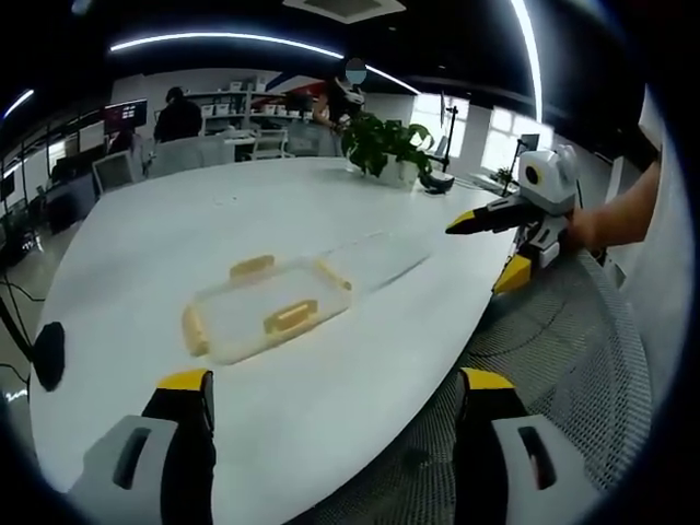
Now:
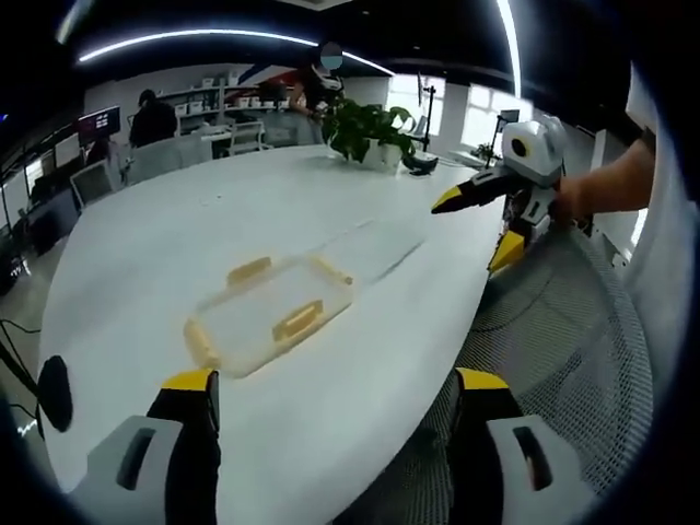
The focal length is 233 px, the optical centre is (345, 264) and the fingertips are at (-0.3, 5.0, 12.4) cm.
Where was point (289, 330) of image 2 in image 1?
[280, 324]
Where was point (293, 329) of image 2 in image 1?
[285, 324]
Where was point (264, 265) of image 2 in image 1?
[265, 262]
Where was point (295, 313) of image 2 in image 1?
[288, 308]
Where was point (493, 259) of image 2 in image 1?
[498, 281]
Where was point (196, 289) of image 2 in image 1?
[198, 280]
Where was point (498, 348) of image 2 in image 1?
[492, 369]
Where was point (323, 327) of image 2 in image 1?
[318, 327]
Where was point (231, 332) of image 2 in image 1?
[226, 321]
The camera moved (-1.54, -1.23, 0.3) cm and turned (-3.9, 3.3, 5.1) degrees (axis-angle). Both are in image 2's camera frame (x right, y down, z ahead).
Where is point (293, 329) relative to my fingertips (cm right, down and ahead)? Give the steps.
Match in image 1: (285, 324)
Lens distortion: small
With the camera's turn undone = (285, 324) rotated by (3.9, -3.3, -5.1) degrees = (276, 314)
Disparity in x = 276 - 293 = -17 px
Pixels from centre = 276 - 345 = -69 px
Depth = (focal length · move right - pixels from centre · move ahead) / disparity = (233 · (-1.54) - (-69) · 0.3) / (-17) = (-358.82 - (-20.7)) / (-17) = -338.12 / (-17) = 19.9 cm
Right of the camera ≈ -4.7 cm
Down from the camera ≈ 5.8 cm
Offset = (right, down, depth) - fingertips = (-4.7, 5.8, 19.9) - (-0.3, 5.0, 12.4) = (-4.4, 0.8, 7.5) cm
If I closed now, would that point be between the fingertips? no
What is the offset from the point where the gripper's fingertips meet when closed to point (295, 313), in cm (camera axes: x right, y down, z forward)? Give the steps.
Match in image 1: (288, 308)
Lens distortion: small
With the camera's turn undone = (288, 308) rotated by (3.9, -3.3, -5.1) degrees = (278, 298)
Disparity in x = 278 - 295 = -17 px
Pixels from centre = 278 - 345 = -67 px
Depth = (focal length · move right - pixels from centre · move ahead) / disparity = (233 · (-1.54) - (-67) · 0.3) / (-17) = (-358.82 - (-20.1)) / (-17) = -338.72 / (-17) = 19.9 cm
Right of the camera ≈ -4.4 cm
Down from the camera ≈ 4.3 cm
Offset = (right, down, depth) - fingertips = (-4.4, 4.3, 19.9) - (-0.3, 5.0, 12.4) = (-4.1, -0.7, 7.5) cm
If I closed now, would that point be between the fingertips? no
